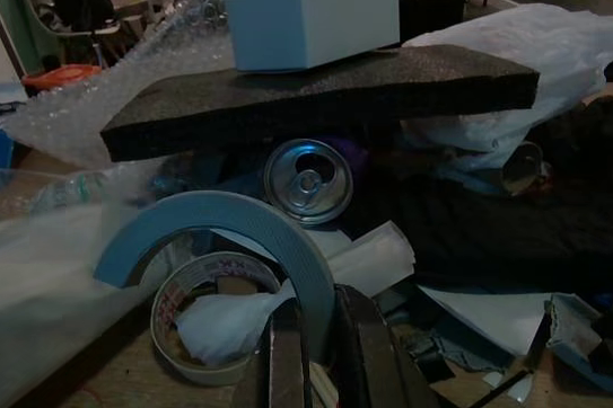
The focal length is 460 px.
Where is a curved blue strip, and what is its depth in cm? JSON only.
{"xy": [217, 210], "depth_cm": 10.4}
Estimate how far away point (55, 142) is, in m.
0.36
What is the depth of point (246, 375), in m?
0.08
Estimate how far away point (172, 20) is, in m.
0.32
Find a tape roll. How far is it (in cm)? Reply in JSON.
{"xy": [199, 373], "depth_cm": 24.1}
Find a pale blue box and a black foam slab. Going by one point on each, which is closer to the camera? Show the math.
Pale blue box: pixel (311, 18), depth ≈ 25.5 cm
Black foam slab: pixel (316, 94), depth ≈ 22.6 cm
Compare the depths: 22.6 < 25.5
Closer to the camera: black foam slab
